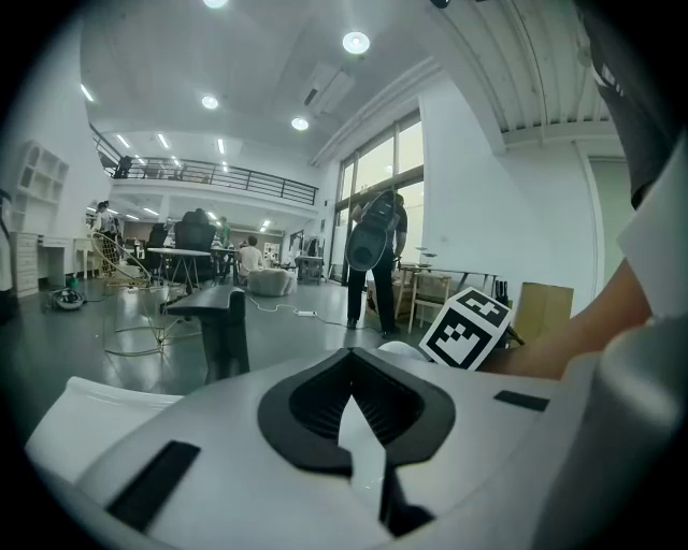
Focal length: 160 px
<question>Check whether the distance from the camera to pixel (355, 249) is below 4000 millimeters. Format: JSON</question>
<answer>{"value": true}</answer>
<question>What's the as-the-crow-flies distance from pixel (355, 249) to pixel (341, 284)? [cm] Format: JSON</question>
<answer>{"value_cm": 333.8}</answer>
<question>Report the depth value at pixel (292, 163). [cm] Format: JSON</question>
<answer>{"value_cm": 539.5}</answer>
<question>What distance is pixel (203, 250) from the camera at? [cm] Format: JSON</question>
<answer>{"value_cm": 155.0}</answer>
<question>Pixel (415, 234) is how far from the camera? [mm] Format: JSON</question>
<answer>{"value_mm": 2903}</answer>
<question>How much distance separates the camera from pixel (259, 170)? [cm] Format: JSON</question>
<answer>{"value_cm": 485.4}</answer>
